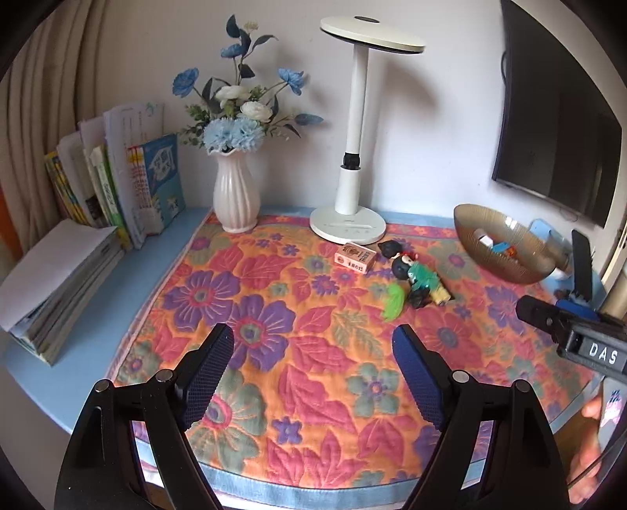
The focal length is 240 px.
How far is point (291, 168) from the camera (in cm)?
52.6
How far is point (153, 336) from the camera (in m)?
0.242
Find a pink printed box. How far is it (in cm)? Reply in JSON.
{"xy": [355, 257], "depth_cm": 36.9}
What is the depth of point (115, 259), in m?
0.365
